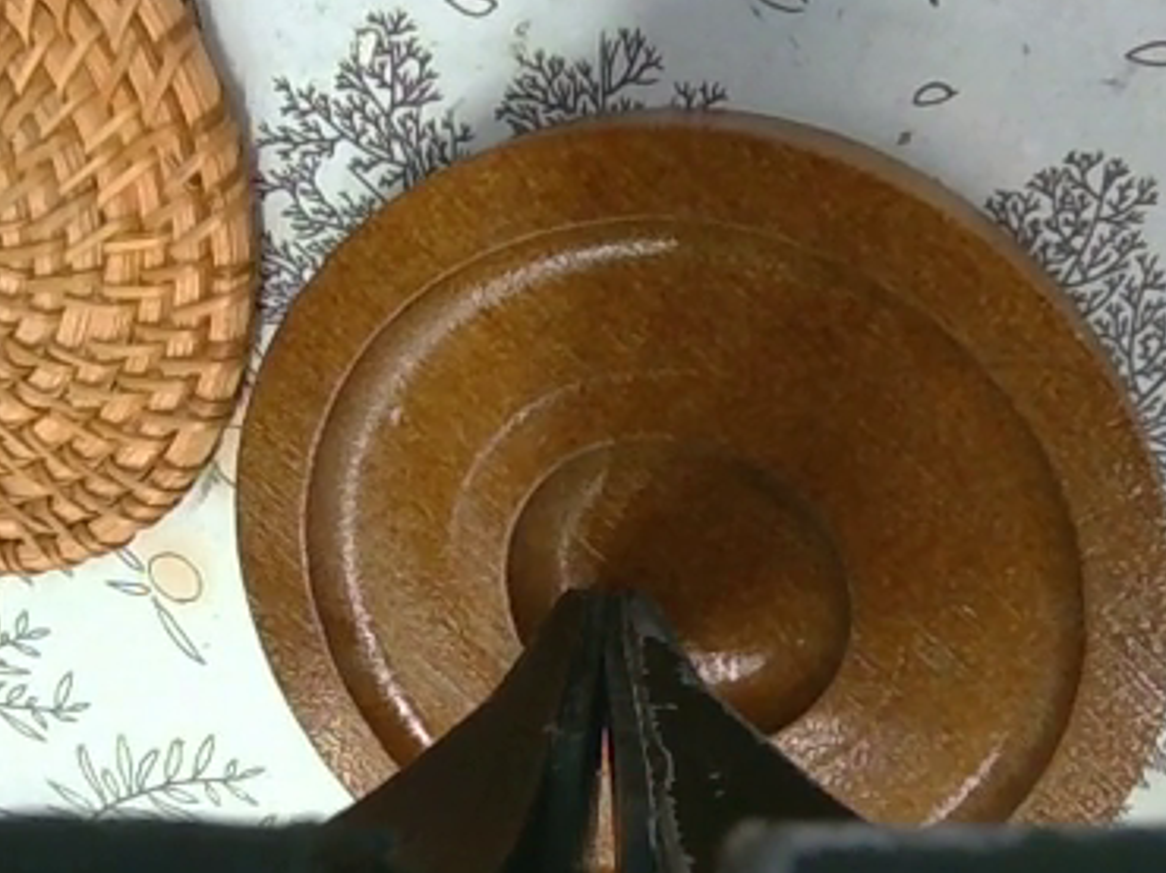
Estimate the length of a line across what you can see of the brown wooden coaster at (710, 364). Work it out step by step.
Actual span ≈ 10.1 cm
Opposite edges: (245, 432), (1157, 491)
Span in the image = √((1157 - 245)² + (491 - 432)²) = 914 px
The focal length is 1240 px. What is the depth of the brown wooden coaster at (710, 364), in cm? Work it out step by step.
Distance = focal length × actual span / span in the image = 1240 × 10.1 / 914 = 13.7 cm
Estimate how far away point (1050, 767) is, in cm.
13.6
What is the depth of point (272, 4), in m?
0.14
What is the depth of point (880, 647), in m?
0.14
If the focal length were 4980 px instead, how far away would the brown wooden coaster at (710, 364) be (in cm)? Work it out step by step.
Distance = focal length × actual span / span in the image = 4980 × 10.1 / 914 = 55.0 cm
